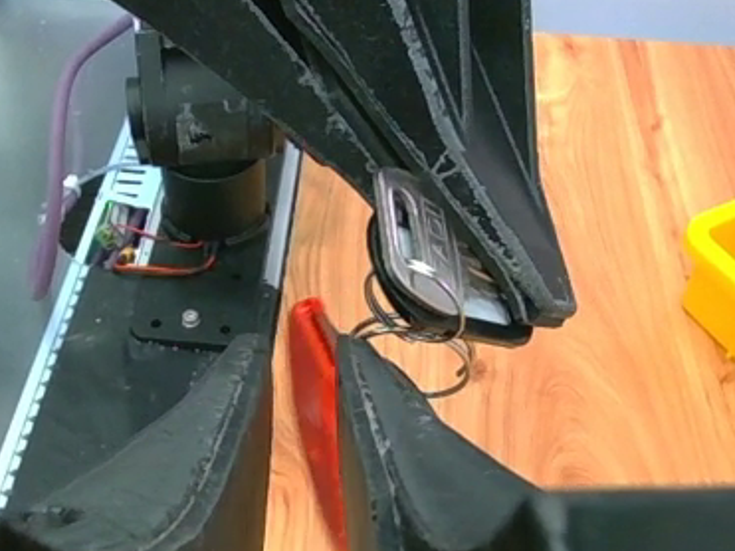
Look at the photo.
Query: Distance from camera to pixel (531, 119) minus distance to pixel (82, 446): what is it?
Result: That's about -0.262 m.
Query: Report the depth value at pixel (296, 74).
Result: Looks like 0.141 m.
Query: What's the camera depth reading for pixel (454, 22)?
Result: 0.155 m.
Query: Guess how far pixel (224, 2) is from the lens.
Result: About 0.135 m from the camera.
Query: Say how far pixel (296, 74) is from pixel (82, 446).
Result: Estimated: 0.344 m.
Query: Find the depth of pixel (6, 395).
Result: Depth: 0.451 m.
